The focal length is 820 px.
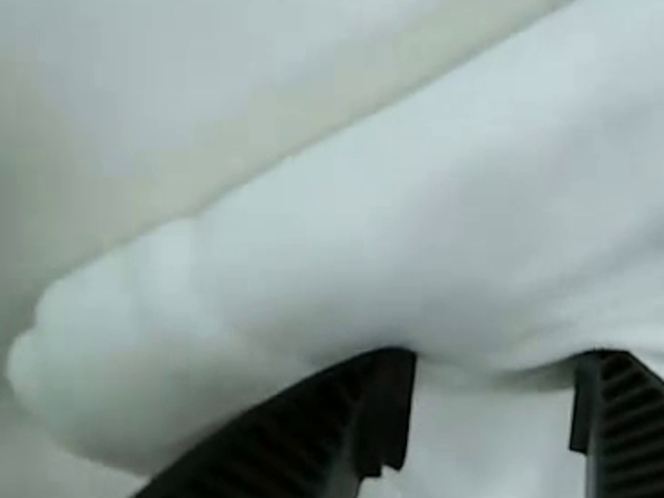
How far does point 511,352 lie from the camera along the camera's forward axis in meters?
0.126

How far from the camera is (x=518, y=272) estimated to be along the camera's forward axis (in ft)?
0.382

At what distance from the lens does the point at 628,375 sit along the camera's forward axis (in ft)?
0.366

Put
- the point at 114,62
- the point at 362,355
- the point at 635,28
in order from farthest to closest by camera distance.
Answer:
1. the point at 362,355
2. the point at 635,28
3. the point at 114,62

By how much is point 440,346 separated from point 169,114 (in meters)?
0.061

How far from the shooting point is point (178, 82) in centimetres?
8.1

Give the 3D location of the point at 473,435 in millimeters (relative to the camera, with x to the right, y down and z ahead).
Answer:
(23, 31, 135)

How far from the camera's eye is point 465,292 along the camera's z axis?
11.8cm

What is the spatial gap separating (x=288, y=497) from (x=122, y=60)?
0.051 metres

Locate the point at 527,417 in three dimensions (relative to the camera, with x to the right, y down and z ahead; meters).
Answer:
(0.032, 0.028, 0.133)

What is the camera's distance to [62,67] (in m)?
0.079

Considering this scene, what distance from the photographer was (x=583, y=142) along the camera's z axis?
0.107 m

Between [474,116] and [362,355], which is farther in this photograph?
[362,355]

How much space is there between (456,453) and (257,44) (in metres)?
0.083

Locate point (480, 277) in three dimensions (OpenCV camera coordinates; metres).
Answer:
(0.021, 0.004, 0.116)

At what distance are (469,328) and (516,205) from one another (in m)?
0.022

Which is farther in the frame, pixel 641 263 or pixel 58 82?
pixel 641 263

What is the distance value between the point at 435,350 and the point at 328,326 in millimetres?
19

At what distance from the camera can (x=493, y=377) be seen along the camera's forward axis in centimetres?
12.9

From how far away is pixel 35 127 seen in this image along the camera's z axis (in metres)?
0.082

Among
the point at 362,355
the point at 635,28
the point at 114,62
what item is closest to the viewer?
the point at 114,62

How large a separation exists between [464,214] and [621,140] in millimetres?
24

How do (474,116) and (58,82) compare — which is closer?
(58,82)
